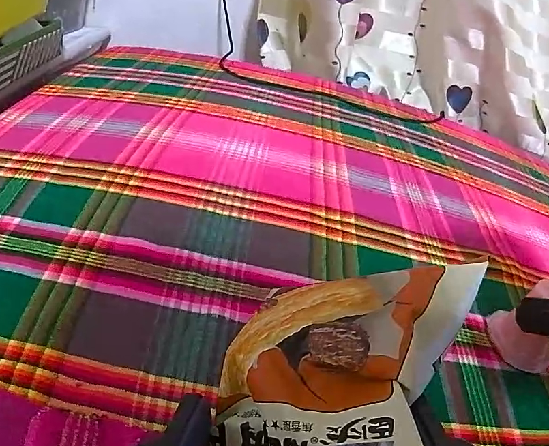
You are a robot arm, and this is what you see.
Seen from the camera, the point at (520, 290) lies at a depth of 25.3cm.
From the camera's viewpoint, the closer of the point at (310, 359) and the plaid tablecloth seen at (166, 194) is the point at (310, 359).
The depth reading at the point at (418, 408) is 8.8cm.
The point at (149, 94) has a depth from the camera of 37.5cm.
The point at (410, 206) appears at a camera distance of 30.4cm.
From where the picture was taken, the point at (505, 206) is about 35.9cm away.
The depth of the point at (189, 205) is 24.3cm.
